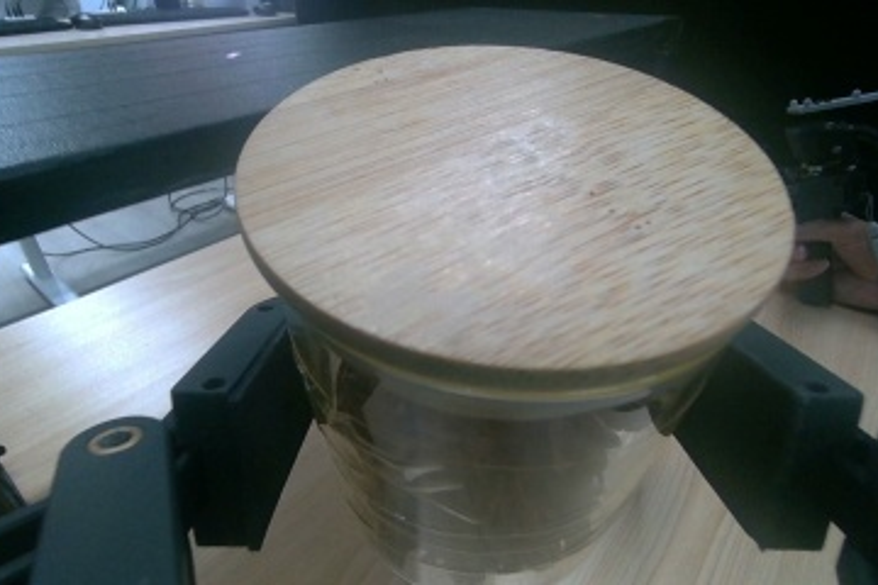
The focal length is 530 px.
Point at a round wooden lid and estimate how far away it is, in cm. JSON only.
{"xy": [518, 215], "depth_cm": 6.2}
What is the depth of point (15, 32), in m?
1.350
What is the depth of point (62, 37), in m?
1.296
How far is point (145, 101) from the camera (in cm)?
17.0
